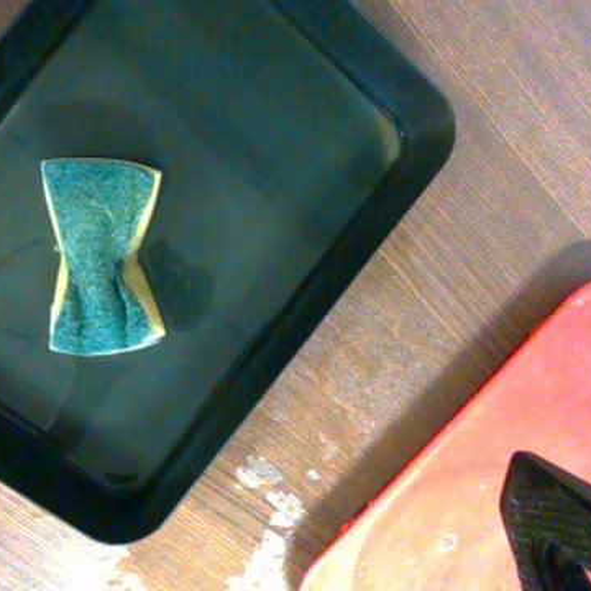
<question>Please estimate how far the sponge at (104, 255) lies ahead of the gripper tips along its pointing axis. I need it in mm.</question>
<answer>approximately 163 mm</answer>
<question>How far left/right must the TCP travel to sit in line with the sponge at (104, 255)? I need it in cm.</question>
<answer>left by 6.5 cm</answer>
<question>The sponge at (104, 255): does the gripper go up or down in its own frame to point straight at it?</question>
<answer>down</answer>
